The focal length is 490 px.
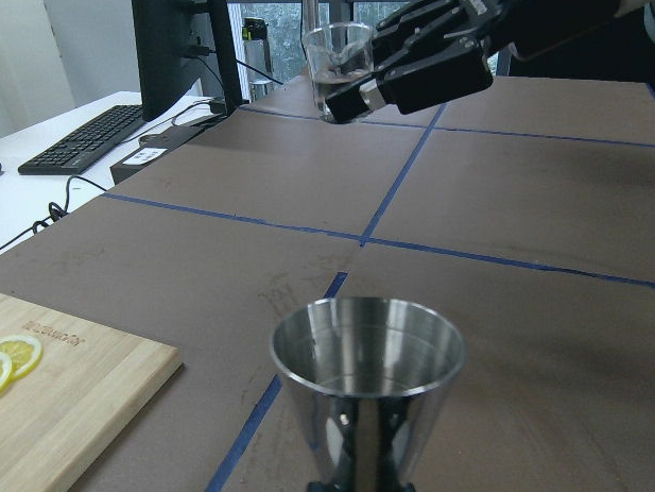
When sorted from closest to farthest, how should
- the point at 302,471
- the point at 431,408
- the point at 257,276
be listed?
the point at 431,408 → the point at 302,471 → the point at 257,276

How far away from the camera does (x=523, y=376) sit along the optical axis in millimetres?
392

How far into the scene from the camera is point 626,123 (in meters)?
0.86

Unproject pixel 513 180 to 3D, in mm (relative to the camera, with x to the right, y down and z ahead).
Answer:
(261, -93, 696)

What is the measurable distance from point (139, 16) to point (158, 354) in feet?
2.04

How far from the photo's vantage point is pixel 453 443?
34.4 cm

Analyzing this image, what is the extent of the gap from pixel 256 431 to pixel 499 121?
751mm

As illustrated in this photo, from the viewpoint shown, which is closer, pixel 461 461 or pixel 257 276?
pixel 461 461

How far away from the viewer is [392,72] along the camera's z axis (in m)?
0.29

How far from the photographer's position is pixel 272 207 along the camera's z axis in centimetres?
65.5

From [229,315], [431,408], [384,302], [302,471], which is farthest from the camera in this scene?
[229,315]

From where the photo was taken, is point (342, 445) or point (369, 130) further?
point (369, 130)

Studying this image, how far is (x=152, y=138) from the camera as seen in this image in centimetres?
104.3

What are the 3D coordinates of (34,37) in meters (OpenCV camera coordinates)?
(-1.207, -0.858, 2.019)

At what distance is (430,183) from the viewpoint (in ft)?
2.29

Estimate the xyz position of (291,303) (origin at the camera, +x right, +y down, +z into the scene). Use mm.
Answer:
(-35, 56, 483)

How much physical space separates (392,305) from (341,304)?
2.4 centimetres

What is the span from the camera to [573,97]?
100.9cm

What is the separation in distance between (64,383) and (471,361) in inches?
12.84

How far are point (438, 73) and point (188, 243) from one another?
39.3 cm

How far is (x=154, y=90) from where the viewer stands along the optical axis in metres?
0.87

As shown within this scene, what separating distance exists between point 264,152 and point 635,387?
24.32 inches

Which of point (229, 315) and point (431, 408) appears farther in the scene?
point (229, 315)
